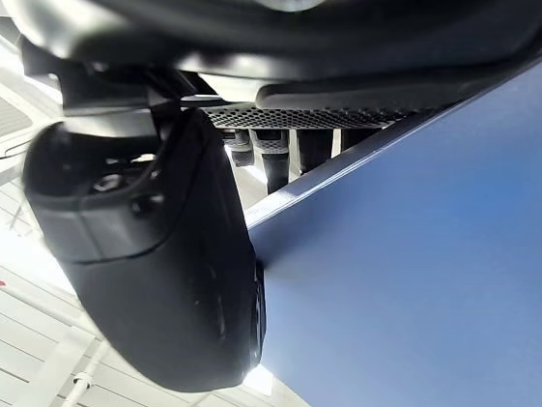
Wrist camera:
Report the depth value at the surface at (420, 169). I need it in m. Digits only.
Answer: 0.069
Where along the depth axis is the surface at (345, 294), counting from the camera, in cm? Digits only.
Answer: 10.5
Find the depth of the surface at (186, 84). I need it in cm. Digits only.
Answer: 6.2
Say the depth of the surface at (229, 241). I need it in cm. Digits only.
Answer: 6.6
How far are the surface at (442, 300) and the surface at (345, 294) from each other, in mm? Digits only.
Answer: 30
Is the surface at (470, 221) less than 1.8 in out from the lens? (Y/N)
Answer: N
